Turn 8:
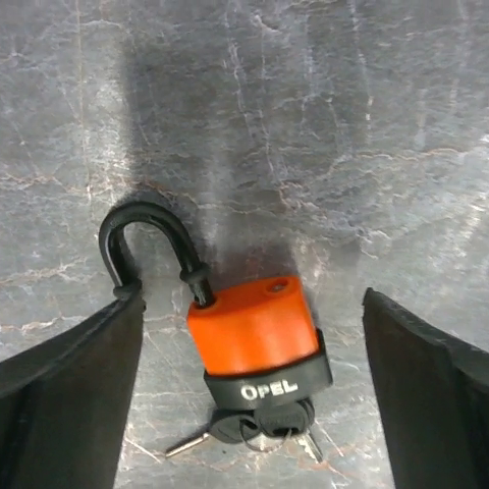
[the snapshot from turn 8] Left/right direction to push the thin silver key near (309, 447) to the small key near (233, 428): left.
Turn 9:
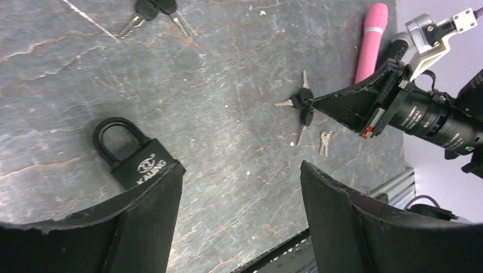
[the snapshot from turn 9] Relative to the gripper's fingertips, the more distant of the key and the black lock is the key.
